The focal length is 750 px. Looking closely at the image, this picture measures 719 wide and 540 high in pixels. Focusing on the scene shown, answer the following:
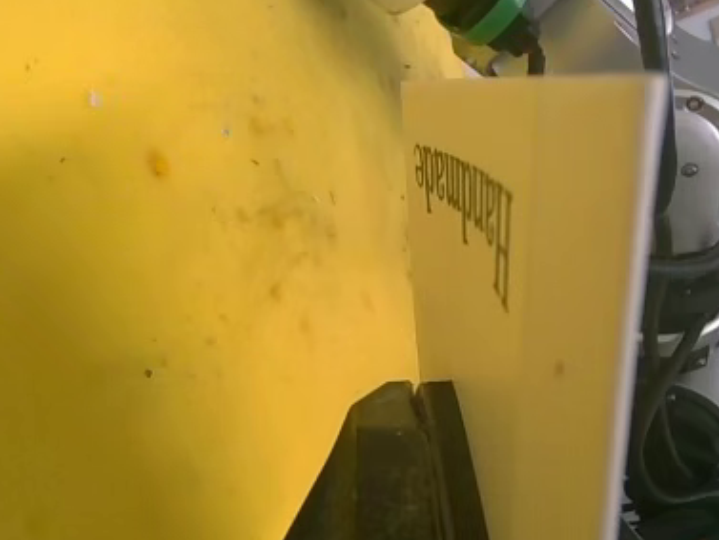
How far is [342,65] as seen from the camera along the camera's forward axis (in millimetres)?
264

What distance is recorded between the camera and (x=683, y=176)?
0.251m

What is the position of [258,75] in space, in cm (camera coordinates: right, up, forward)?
(-2.6, 5.1, 20.4)

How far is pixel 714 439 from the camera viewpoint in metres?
0.324

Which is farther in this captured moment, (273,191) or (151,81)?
(273,191)

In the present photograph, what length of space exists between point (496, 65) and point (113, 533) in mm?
208

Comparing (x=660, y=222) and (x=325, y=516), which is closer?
(x=325, y=516)

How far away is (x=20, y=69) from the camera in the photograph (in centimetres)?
12.7

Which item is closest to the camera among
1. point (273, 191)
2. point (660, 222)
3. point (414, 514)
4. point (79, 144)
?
point (414, 514)

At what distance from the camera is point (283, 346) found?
17.7cm

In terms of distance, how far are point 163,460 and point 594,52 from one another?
19.6 centimetres

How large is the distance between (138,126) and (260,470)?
0.073 metres

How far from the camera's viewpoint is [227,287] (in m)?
0.163

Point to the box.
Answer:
(525, 346)

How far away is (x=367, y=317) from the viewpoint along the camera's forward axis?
0.732 feet

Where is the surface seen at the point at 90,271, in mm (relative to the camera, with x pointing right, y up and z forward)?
(-45, 0, 127)

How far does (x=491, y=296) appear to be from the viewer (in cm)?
6.4

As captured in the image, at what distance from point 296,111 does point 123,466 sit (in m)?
0.128
